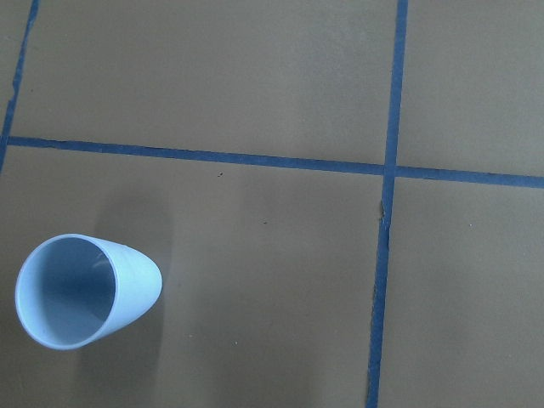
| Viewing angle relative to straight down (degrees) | 11 |
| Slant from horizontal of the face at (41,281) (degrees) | 90 |
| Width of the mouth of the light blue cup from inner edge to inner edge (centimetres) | 7.6 |
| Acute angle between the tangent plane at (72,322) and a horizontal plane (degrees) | 85 |
